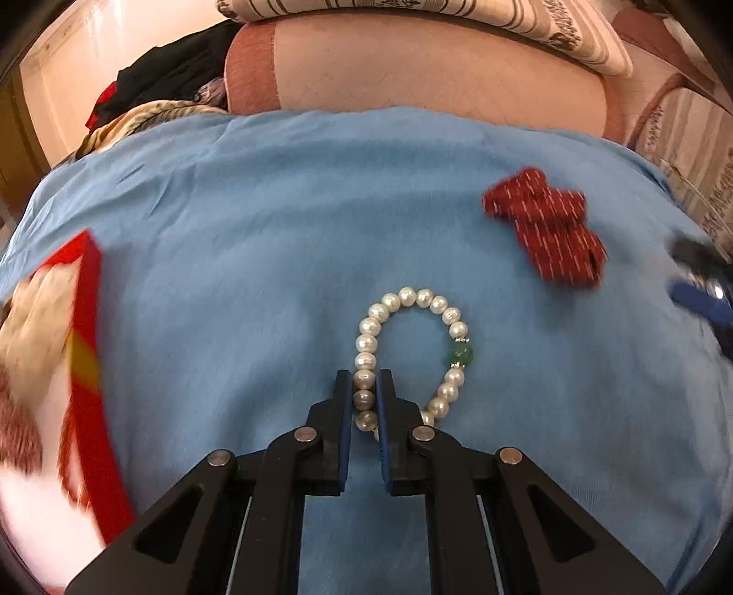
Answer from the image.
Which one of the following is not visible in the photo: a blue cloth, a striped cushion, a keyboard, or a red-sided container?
Keyboard

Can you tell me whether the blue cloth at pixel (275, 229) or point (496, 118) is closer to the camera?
the blue cloth at pixel (275, 229)

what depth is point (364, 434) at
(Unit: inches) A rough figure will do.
Roughly 4 inches.

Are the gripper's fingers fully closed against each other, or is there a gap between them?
Slightly open, with a narrow gap

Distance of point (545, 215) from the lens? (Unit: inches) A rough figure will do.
It's 5 inches away.

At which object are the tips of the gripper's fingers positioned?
A loop of pearl-like beads

